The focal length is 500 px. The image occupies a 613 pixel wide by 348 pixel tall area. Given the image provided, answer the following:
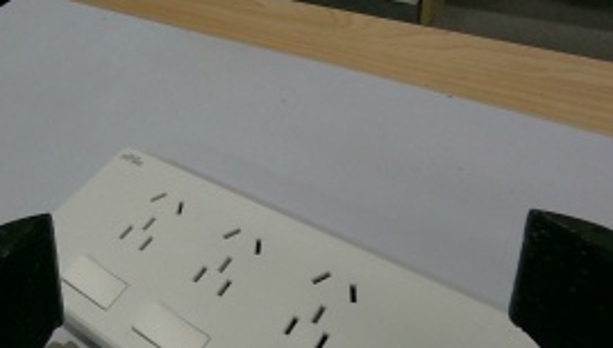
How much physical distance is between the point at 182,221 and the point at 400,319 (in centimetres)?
10.0

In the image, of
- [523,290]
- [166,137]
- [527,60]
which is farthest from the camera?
[527,60]

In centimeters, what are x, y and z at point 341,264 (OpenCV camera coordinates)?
(1.3, 3.6, 19.7)

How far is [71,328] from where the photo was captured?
20.8 centimetres

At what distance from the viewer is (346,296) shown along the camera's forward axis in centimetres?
18.7

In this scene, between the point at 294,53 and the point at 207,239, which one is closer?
the point at 207,239

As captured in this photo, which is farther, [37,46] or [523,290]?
[37,46]

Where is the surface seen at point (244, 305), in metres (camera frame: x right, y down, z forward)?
(-0.024, 0.051, 0.186)

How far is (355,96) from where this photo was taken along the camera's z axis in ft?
1.006

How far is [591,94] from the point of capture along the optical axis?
32.6cm

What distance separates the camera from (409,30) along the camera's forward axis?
15.27 inches

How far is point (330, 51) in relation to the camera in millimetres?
377

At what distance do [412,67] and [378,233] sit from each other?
161mm

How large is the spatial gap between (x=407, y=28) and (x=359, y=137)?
14.7 cm

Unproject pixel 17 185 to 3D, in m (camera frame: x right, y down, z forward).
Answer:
(-0.171, 0.006, 0.273)

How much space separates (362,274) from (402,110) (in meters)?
0.130

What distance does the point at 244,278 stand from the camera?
195mm

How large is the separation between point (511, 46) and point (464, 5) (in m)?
1.231

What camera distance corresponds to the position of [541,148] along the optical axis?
0.268 m

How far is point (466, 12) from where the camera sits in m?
1.468

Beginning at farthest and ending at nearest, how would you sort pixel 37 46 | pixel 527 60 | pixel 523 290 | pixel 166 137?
pixel 37 46 → pixel 527 60 → pixel 166 137 → pixel 523 290

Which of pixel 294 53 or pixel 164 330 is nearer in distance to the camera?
pixel 164 330

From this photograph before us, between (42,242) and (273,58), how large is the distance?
10.90 inches
